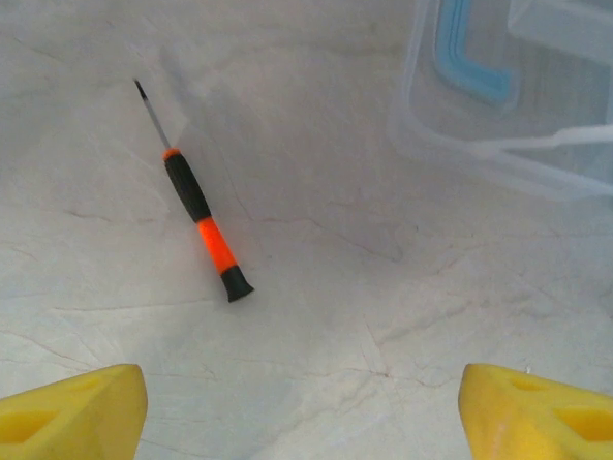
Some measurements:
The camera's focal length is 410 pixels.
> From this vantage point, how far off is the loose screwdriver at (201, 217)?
~228 millimetres
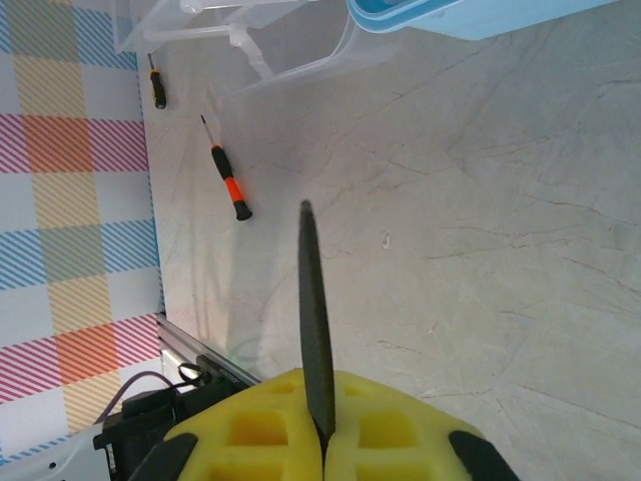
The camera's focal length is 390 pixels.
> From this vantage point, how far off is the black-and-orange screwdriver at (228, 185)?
~405 millimetres
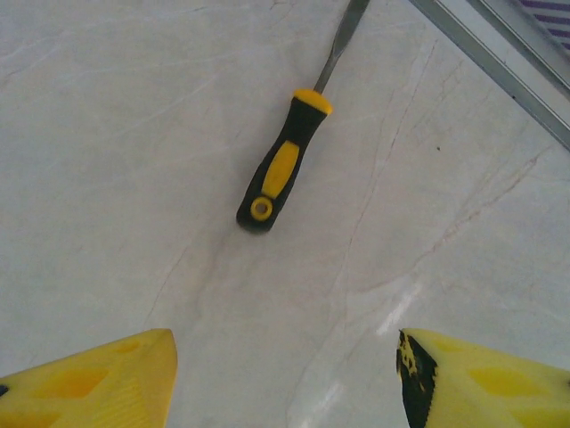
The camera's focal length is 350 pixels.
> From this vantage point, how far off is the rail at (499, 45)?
~156 millimetres
